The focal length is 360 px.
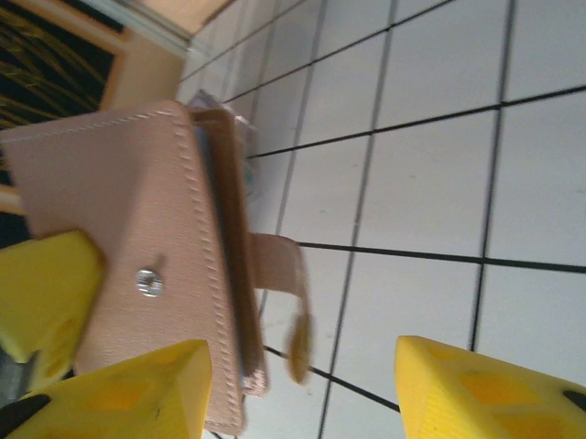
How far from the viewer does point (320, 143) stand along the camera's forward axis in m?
0.352

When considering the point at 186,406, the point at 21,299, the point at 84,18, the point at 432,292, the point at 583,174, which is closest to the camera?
the point at 186,406

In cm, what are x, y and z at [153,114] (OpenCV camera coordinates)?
(-3.6, -2.8, 9.3)

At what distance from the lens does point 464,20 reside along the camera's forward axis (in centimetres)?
26.2

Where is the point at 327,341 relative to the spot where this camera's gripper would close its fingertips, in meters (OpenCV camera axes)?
(0.025, 0.059, 0.193)

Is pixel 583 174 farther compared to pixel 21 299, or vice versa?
pixel 583 174

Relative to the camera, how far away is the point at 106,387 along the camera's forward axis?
0.071m

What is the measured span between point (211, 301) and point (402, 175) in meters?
0.205

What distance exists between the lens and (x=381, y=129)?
0.298 m

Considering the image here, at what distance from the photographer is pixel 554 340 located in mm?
179

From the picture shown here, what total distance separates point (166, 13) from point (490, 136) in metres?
0.732

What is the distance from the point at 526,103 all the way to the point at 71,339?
26.3cm

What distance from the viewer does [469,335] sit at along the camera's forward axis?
0.686 ft

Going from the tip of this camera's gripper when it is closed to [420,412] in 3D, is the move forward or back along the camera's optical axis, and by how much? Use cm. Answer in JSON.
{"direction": "back", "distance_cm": 1.9}

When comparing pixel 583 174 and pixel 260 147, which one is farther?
pixel 260 147

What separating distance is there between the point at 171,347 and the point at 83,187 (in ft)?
0.193

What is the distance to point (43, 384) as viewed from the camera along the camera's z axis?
12.1cm

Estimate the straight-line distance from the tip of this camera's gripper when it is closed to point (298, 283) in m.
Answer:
0.030

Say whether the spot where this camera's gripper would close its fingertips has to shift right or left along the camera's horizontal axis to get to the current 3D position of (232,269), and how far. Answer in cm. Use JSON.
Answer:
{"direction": "left", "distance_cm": 2.1}

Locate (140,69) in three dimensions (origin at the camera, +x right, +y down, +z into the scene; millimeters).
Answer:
(-316, -319, 746)

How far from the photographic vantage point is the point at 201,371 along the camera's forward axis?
8.6 cm

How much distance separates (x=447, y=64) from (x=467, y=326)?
0.186 m

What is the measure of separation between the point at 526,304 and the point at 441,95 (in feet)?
0.507

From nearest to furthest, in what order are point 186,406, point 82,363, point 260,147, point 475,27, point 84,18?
1. point 186,406
2. point 82,363
3. point 475,27
4. point 260,147
5. point 84,18

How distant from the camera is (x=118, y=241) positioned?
0.112 metres

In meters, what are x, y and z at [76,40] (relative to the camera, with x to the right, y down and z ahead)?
(-0.407, -0.344, 0.673)

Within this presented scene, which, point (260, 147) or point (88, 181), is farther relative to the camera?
point (260, 147)
